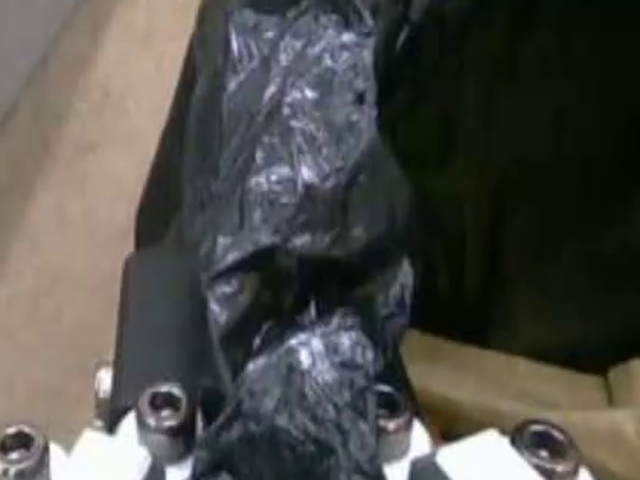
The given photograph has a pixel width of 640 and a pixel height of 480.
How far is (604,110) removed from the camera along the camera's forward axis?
224mm

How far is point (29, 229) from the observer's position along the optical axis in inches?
22.50

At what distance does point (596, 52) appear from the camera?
0.213 metres

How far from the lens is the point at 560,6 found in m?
0.198

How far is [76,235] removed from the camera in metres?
0.572

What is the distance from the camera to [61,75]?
0.636 m

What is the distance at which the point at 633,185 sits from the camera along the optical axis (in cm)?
23.9

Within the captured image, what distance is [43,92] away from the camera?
62.8cm

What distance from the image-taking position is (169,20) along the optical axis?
2.197 ft

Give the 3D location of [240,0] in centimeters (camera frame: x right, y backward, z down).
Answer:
(-1.3, -12.4, -3.0)
